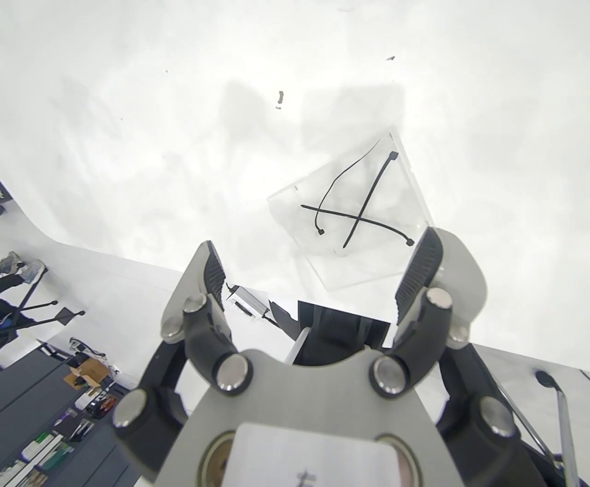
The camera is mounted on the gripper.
1. What distance separates the surface at (299, 86) from the surface at (116, 276) (centimetres)?
About 243.0 centimetres
2. Please estimate how far the surface at (262, 78) lies from the surface at (128, 310). I need it in centimetres.
About 279.7 centimetres
3. Estimate how far from the lens the surface at (116, 276) is. I need it in centimetres.
About 179.7 centimetres
4. Tell me how far it is between the surface at (504, 324) and the surface at (218, 245). I need it in centimetres.
About 30.5 centimetres
5. How far off is the surface at (315, 183) from whoever took this picture (centimetres)?
About 17.7 centimetres
6. What distance is the surface at (128, 310) from the camera at (centimetres)?
About 206.4 centimetres
7. What distance separates the surface at (262, 78) from the camera (centimetres)?
About 15.0 centimetres
